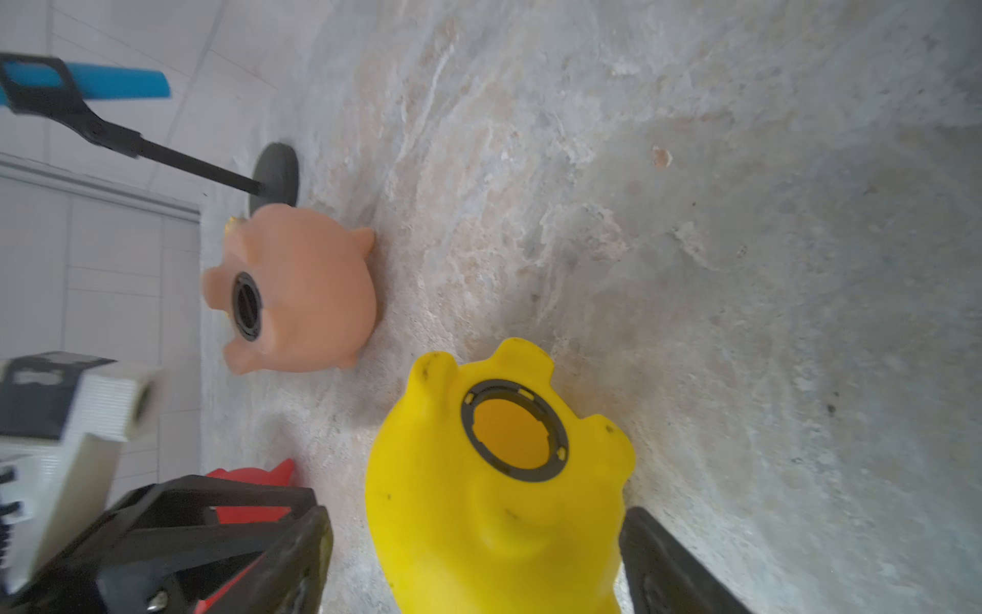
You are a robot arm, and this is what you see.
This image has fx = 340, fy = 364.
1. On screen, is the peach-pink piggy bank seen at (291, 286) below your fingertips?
No.
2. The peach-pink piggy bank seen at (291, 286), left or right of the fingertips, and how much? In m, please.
My estimate is 0.120 metres left.
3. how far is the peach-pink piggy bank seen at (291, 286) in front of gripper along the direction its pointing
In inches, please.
Estimated 5.8 inches.
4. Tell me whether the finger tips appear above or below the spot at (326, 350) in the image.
In the image, the finger tips are below the spot at (326, 350).
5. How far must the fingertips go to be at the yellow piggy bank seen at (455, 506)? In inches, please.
I estimate 0.3 inches.
